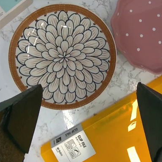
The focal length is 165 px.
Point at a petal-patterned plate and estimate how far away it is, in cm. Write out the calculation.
Location: (62, 55)
Endpoints: (19, 26), (106, 86)
Span in pixels = √((106 - 19)² + (86 - 26)²) = 106 px
True span ≈ 20.4 cm
Depth = focal length · true span / span in pixels = 165 · 20.4 / 106 = 31.8 cm
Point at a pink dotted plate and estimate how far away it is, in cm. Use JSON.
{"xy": [158, 26], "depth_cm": 35.4}
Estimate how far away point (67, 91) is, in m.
0.332
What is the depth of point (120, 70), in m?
0.353
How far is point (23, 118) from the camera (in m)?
0.105
